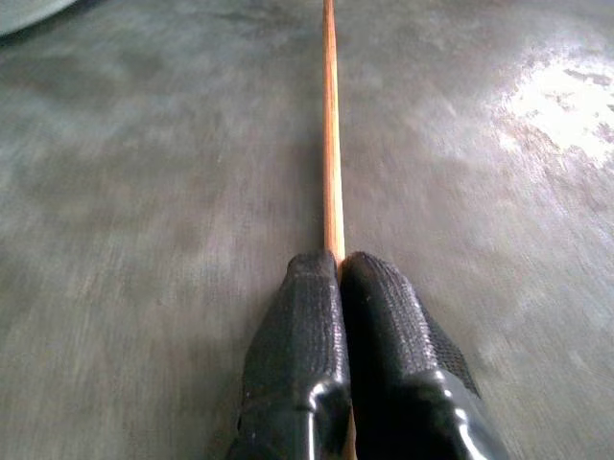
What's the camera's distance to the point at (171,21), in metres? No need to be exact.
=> Approx. 0.18 m.
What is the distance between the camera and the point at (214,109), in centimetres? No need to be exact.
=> Approx. 15 cm.
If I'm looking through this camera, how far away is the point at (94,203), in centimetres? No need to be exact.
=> Approx. 12 cm.
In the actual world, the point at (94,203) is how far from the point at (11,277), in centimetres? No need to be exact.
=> Approx. 3 cm.
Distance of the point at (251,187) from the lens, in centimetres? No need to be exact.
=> Approx. 13 cm.
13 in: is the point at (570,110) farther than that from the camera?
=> No.
